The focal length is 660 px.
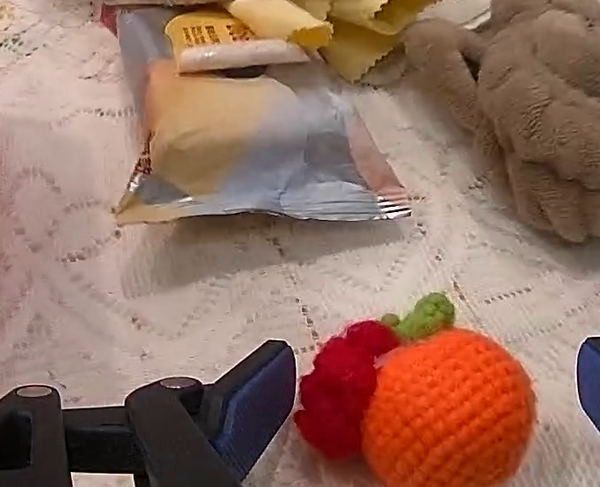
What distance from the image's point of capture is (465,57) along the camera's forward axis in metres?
0.217

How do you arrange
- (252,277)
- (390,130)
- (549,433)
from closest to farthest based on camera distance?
(549,433)
(252,277)
(390,130)

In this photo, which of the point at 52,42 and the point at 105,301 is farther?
the point at 52,42

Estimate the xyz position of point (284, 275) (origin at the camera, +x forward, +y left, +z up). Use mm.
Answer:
(185, 4, -9)

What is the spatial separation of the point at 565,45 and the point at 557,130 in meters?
0.031

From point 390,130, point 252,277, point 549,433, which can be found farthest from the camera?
point 390,130

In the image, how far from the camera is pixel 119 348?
0.530 ft

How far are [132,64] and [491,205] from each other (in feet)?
0.437

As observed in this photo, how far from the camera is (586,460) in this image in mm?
154

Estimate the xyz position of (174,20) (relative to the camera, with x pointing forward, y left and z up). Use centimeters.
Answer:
(21.9, 4.6, 7.6)

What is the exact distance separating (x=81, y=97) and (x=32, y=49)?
0.045m

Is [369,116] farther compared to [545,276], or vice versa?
[369,116]

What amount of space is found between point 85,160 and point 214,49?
58mm

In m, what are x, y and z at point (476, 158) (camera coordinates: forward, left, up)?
(0.223, -0.061, 0.030)

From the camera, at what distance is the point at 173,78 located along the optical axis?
18.6cm

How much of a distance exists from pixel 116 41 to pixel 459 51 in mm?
141

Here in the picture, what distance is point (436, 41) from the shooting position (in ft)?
0.719

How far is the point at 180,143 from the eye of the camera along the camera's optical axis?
167 millimetres

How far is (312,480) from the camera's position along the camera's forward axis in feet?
0.484

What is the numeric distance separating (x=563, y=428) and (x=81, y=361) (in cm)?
12.5

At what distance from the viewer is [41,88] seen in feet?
0.765

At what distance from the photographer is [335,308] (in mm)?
179
